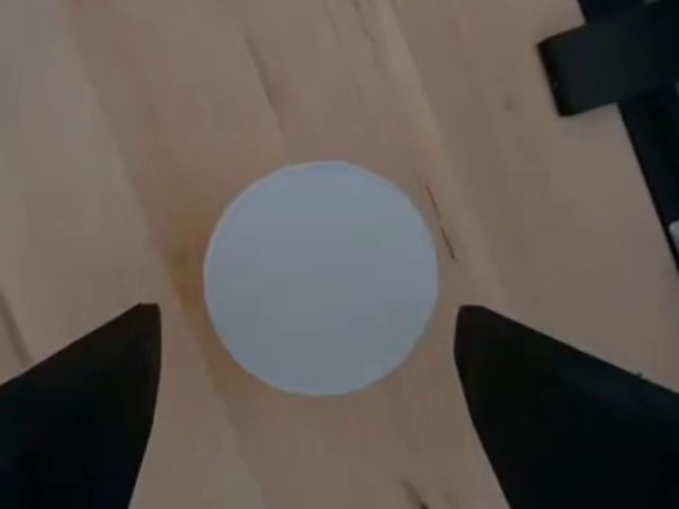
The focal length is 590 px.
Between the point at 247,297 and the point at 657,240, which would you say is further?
the point at 657,240

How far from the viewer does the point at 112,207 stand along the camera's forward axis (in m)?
0.17

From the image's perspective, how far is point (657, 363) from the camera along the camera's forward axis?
20.8 cm

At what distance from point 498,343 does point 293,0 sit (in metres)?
0.13

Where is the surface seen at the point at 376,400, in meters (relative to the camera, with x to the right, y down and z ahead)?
(0.010, 0.045, 0.187)

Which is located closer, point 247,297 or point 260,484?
point 247,297

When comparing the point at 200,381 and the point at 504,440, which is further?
the point at 200,381

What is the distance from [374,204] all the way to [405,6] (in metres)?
0.10

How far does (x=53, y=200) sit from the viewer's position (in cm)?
16.2

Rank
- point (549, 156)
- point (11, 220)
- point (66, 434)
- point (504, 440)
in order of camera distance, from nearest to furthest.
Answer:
1. point (66, 434)
2. point (504, 440)
3. point (11, 220)
4. point (549, 156)

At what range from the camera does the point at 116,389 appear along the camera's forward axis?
0.08 m

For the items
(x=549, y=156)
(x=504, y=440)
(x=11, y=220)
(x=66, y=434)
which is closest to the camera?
(x=66, y=434)

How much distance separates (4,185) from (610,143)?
18.7 centimetres

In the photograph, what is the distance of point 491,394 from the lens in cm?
9.8

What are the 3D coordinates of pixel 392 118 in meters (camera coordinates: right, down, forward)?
(0.016, -0.042, 0.184)

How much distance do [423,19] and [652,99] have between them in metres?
0.08

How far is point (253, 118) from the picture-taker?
17.4cm

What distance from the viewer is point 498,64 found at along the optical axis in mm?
191

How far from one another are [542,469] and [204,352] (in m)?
0.11

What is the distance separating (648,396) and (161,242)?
13.1 centimetres

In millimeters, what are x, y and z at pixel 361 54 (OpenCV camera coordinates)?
(6, -61, 181)

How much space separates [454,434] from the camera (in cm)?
19.3

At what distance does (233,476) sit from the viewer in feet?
0.58
